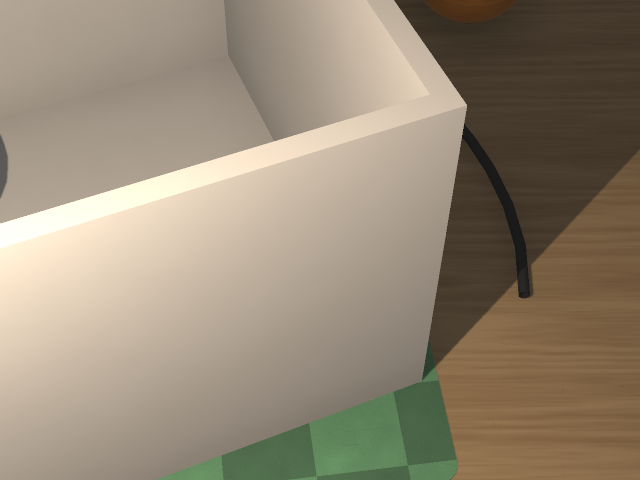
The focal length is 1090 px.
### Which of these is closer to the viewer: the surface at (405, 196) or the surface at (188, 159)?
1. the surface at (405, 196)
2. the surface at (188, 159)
1

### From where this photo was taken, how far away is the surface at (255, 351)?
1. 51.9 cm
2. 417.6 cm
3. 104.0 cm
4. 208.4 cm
1

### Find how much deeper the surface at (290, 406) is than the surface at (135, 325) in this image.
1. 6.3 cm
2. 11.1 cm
2

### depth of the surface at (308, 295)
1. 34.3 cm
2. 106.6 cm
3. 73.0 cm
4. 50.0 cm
4

